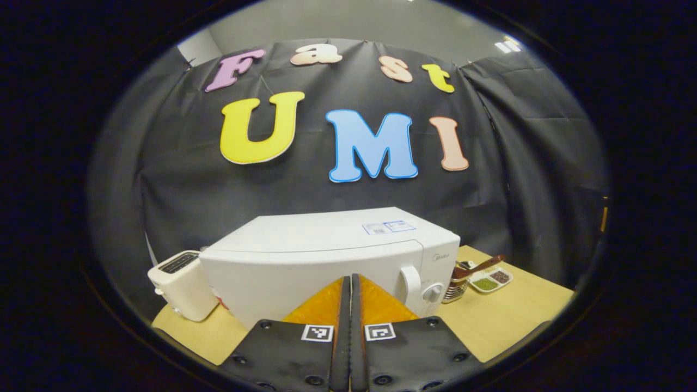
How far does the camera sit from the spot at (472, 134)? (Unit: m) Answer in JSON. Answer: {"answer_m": 0.729}
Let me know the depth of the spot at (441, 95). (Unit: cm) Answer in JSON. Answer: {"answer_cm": 71.5}
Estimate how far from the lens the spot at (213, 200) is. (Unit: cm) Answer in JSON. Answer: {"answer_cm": 49.8}
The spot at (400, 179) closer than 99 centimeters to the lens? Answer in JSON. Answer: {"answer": true}
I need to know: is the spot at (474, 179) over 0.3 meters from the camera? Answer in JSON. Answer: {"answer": true}
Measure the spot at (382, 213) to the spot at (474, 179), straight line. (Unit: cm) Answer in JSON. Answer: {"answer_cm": 62.6}
